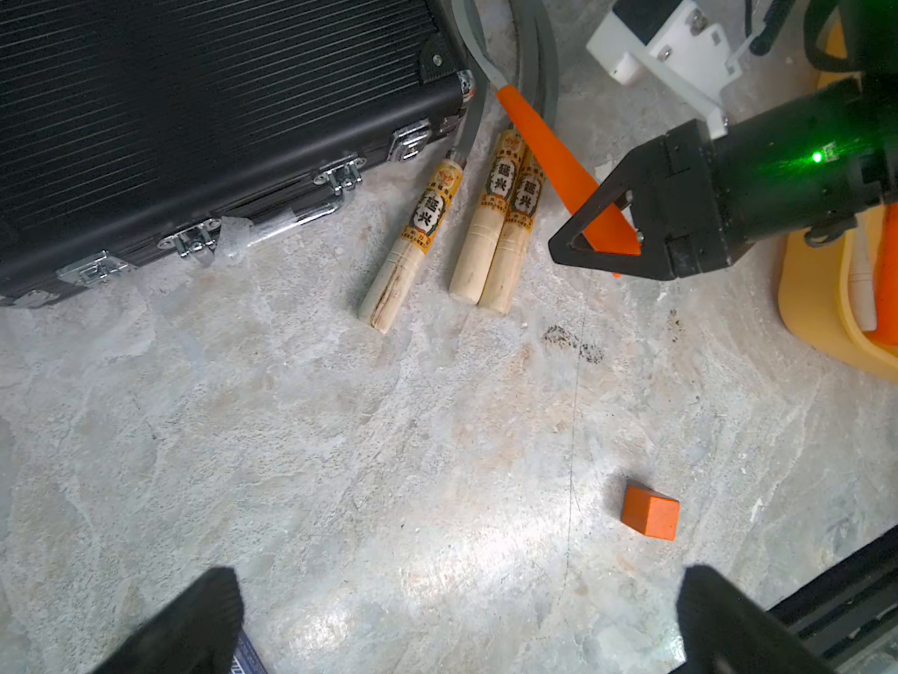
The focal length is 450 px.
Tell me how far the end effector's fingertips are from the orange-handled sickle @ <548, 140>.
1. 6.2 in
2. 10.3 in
2. 10.3 in
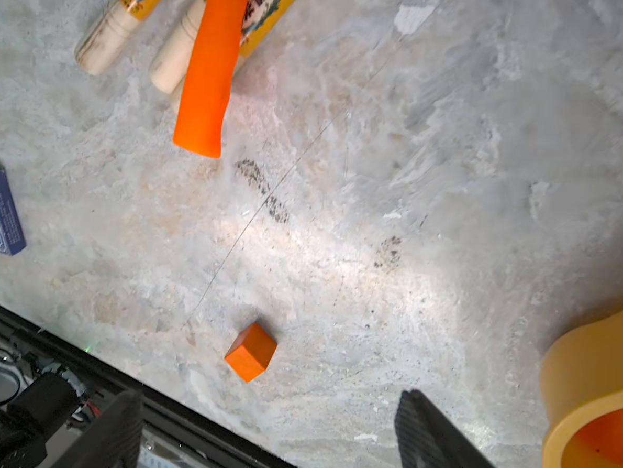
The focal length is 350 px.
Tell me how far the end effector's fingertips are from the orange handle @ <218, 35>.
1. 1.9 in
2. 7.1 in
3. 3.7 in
2. 7.1 in
